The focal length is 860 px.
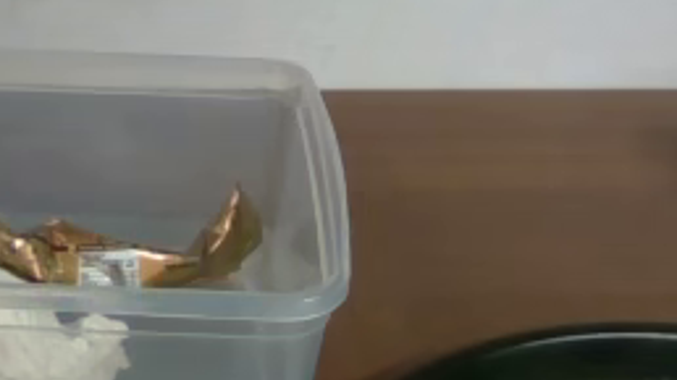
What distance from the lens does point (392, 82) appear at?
656 millimetres

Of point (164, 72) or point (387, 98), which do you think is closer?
point (164, 72)

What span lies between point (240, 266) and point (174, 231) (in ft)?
0.18

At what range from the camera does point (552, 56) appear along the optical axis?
674 millimetres

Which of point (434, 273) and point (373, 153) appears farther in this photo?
point (373, 153)

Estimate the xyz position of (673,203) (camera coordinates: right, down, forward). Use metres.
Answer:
(0.192, 0.008, 0.544)

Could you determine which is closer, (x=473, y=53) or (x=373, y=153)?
(x=373, y=153)

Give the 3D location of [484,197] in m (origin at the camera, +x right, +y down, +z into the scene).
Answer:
(0.083, 0.005, 0.528)

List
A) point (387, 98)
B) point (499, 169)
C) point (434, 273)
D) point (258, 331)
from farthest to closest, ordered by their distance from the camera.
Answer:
point (387, 98), point (499, 169), point (434, 273), point (258, 331)

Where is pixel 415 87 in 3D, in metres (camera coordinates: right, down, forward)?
(0.055, -0.077, 0.663)

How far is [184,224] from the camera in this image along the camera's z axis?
0.43m

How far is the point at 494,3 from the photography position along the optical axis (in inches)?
25.28

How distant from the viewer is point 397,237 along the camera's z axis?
1.569 feet

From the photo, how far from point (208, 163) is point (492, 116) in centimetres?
28.1

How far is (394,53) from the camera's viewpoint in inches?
25.42

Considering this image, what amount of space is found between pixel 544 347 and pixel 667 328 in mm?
56

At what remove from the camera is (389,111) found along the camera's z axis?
623 millimetres

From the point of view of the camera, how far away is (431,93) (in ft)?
2.16

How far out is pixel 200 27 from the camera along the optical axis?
0.60 m

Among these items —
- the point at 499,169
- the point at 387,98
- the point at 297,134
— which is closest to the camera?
the point at 297,134

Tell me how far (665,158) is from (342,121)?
20.8 centimetres

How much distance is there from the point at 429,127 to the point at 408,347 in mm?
242

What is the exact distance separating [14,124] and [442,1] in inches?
13.47
